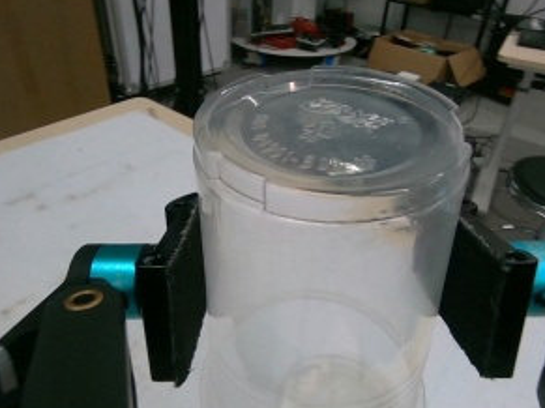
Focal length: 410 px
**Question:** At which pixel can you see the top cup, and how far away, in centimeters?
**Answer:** <332, 210>, 6 cm

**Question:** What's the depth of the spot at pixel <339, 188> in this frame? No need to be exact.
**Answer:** ~6 cm.

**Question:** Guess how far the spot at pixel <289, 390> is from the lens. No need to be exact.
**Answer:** ~8 cm.

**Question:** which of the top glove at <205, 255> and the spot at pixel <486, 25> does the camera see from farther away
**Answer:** This photo doesn't show any top glove.

